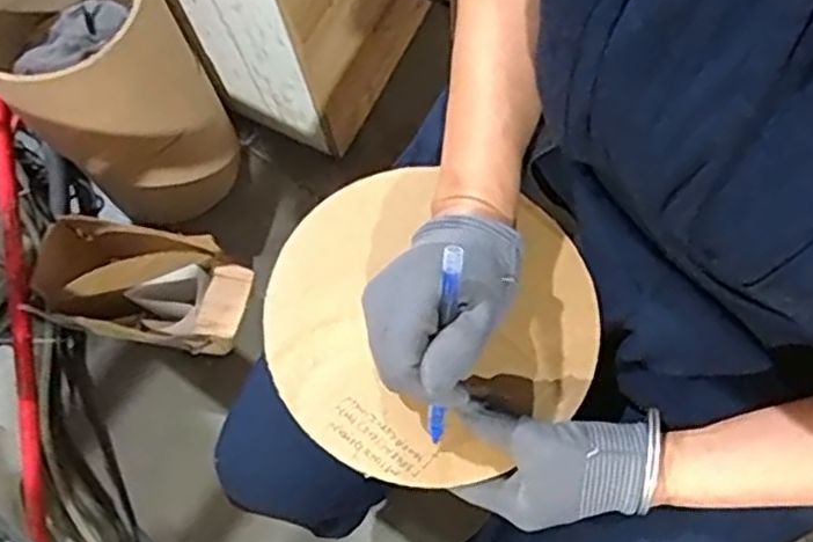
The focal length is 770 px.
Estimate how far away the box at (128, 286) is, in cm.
95.0
